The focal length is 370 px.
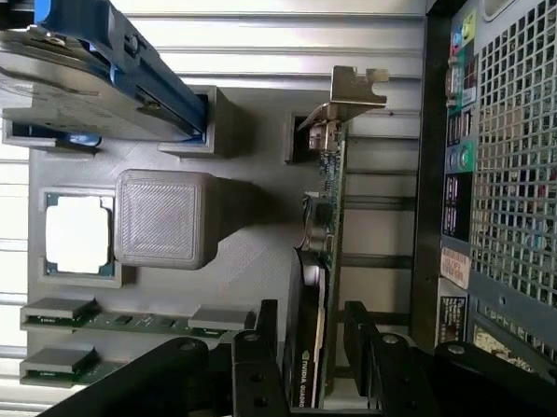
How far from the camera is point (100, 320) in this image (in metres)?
0.24

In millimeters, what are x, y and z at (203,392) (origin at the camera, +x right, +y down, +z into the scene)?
(-20, 49, 97)

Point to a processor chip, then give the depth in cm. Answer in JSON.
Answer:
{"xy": [76, 236], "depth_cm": 24.1}

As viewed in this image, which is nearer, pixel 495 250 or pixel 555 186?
pixel 555 186

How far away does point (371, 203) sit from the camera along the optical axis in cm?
24.8

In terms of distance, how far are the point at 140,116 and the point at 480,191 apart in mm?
167

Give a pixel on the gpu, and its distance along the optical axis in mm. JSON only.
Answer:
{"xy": [328, 198], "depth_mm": 178}

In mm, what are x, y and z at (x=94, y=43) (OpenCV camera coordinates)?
(-48, -43, 96)

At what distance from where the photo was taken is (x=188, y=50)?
253mm

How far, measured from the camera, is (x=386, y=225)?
0.810ft

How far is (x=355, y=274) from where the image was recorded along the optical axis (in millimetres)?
250

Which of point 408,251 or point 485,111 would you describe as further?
point 408,251

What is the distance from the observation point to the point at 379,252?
0.25 metres

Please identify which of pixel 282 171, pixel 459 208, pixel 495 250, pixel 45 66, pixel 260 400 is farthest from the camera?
pixel 282 171

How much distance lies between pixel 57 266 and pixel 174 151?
0.12 meters

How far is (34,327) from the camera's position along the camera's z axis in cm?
23.2

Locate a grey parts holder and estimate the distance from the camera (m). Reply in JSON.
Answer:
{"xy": [247, 253], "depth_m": 0.248}

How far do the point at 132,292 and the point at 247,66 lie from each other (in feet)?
0.57

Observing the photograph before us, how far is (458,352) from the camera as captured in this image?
100 mm

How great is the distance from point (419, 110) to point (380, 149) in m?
0.04

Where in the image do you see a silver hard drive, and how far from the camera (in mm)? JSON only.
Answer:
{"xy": [68, 86], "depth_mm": 128}
